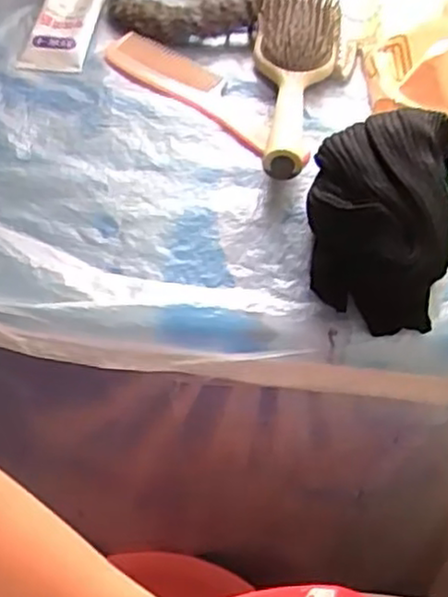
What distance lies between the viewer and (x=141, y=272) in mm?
526

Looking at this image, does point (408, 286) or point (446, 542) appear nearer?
point (408, 286)

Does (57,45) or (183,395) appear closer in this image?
(183,395)

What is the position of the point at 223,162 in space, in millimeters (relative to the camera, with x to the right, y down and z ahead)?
(-1, -106, 572)

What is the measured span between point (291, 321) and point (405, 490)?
0.213 metres

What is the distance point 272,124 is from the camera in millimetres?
585

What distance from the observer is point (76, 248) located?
53.6 cm

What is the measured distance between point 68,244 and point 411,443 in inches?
12.13

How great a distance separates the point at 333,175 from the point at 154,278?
0.479 feet

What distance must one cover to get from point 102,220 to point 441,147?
0.822 feet

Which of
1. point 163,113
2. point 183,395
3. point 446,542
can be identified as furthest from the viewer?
point 446,542

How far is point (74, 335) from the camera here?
19.89 inches

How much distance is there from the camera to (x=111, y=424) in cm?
58.0

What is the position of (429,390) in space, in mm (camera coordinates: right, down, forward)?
(150, 67, 520)

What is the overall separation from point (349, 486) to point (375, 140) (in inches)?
11.67

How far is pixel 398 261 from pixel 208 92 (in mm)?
240

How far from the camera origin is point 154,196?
557 millimetres

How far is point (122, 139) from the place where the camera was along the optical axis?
0.582 metres

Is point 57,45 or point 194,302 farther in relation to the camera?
point 57,45

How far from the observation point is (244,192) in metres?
0.557

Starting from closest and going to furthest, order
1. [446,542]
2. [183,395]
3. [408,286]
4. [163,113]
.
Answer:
1. [408,286]
2. [183,395]
3. [163,113]
4. [446,542]

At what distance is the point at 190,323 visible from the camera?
0.504 m

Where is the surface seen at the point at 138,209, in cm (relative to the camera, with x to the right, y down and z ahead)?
(-6.6, -6.8, 55.1)
